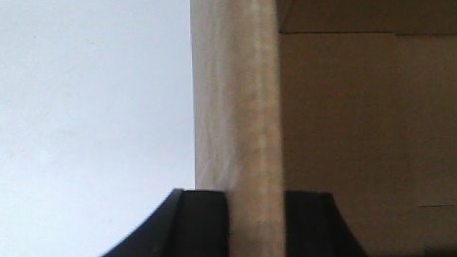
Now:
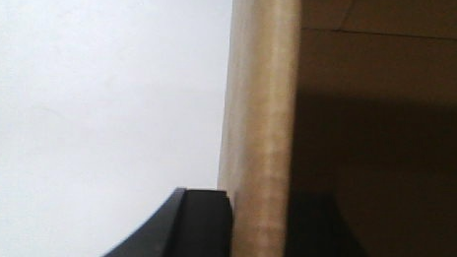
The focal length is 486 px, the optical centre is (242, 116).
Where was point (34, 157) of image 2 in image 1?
[12, 243]
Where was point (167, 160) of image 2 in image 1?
[127, 220]
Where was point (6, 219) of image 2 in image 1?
out of view
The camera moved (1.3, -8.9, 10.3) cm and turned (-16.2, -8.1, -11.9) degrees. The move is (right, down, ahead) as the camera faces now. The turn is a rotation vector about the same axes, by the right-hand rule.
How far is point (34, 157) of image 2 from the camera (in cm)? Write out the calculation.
Same point in image 1: (12, 243)
Lens distortion: small
Without the rotation = (12, 243) rotated by (16.2, 8.1, 11.9) degrees = (89, 61)
Shift in y = 61 - 157 = -96 px
Pixels from centre = 61 - 116 = -55 px
Depth = (focal length * move down - pixels from centre * move ahead) / shift = (486 * (-8.9) - (-55) * 10.3) / (-96) = (-4325.4 - (-566.5)) / (-96) = -3758.9 / (-96) = 39.2 cm
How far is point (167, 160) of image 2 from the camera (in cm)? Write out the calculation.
Same point in image 1: (127, 220)
Lens distortion: small
Without the rotation = (127, 220) rotated by (16.2, 8.1, 11.9) degrees = (195, 63)
Shift in y = 63 - 160 = -97 px
Pixels from centre = 63 - 116 = -53 px
Depth = (focal length * move down - pixels from centre * move ahead) / shift = (486 * (-8.9) - (-53) * 10.3) / (-97) = (-4325.4 - (-545.9)) / (-97) = -3779.5 / (-97) = 39.0 cm
